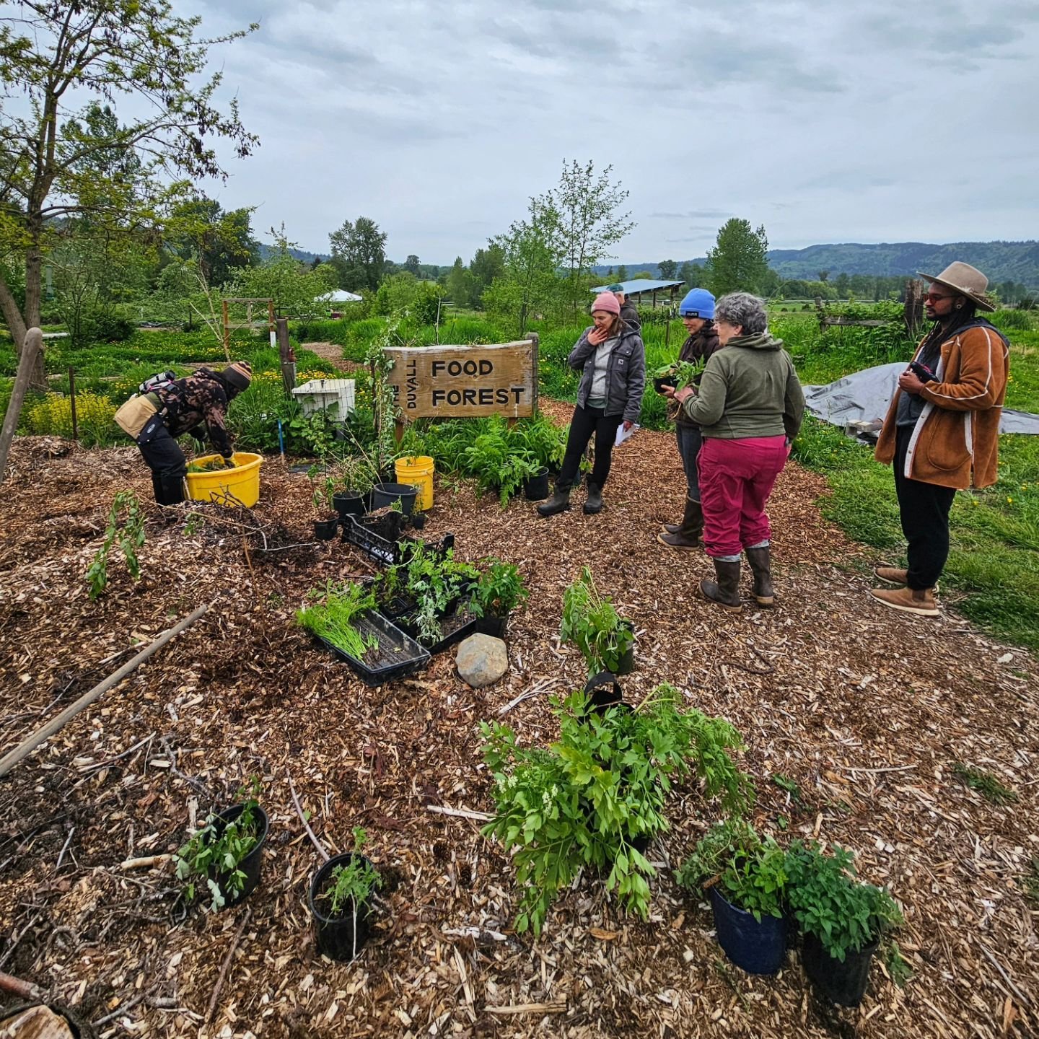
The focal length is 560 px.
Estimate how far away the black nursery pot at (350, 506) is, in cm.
459.8
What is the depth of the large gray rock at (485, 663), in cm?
290.6
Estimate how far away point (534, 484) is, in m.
5.23
